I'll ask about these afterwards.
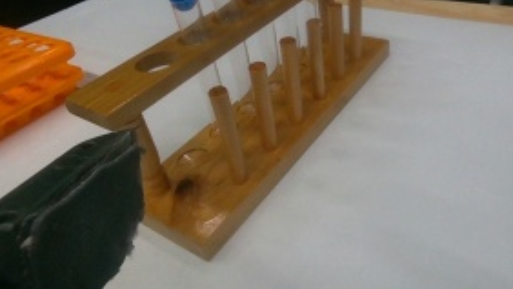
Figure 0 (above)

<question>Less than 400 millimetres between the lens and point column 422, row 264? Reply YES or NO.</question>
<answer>YES</answer>
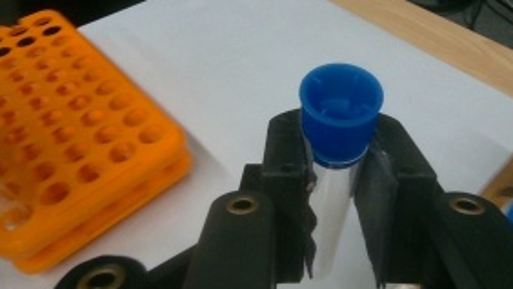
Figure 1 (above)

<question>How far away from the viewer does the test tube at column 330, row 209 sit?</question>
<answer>95 millimetres</answer>
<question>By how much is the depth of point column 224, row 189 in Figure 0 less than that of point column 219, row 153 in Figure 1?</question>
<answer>98 millimetres</answer>
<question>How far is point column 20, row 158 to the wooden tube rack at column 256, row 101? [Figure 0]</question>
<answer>204 millimetres</answer>
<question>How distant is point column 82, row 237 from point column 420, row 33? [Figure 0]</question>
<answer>368 millimetres</answer>
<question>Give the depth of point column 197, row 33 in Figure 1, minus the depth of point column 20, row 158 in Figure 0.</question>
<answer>123 millimetres</answer>
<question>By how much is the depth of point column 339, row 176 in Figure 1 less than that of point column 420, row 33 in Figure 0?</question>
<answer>275 millimetres</answer>
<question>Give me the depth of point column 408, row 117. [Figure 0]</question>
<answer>268 millimetres</answer>
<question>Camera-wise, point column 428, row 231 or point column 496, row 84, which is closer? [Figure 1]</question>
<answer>Point column 428, row 231</answer>
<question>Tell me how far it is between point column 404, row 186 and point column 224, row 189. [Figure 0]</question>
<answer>102 millimetres</answer>
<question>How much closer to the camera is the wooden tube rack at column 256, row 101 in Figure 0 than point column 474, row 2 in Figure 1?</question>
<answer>1307 millimetres</answer>
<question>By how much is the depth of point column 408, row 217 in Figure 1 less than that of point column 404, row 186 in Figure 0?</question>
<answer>147 millimetres</answer>
